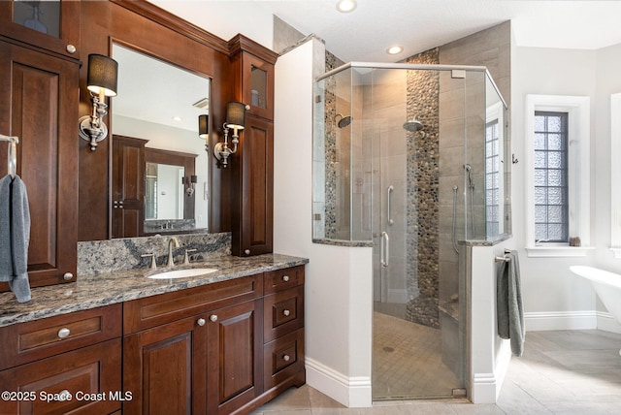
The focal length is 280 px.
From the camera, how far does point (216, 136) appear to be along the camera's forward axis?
7.00 feet

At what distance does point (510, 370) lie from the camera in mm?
2244

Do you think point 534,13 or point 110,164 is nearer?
point 110,164

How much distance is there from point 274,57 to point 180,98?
85cm

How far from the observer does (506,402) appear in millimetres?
1859

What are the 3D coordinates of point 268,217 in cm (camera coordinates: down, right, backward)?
(8, -35, -232)

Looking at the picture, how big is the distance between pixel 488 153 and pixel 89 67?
2737 millimetres

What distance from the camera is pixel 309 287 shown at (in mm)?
2068

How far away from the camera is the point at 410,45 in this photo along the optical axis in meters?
3.06

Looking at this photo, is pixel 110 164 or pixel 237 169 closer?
pixel 110 164

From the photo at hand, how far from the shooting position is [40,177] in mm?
1303

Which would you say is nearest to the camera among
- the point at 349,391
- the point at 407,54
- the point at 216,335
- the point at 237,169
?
the point at 216,335

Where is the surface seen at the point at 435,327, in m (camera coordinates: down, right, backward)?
(0.95, 0.99, -2.23)

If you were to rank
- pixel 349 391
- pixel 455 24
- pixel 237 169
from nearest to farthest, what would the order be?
pixel 349 391, pixel 237 169, pixel 455 24

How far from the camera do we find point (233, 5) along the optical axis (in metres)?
2.26

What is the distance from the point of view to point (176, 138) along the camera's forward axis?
78.5 inches

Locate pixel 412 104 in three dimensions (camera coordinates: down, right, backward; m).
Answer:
(-0.93, 0.92, -2.52)

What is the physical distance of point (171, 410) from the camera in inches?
53.1

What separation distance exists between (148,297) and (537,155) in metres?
3.87

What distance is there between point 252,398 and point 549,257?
325 cm

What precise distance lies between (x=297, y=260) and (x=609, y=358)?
283cm

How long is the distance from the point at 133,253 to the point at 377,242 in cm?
185
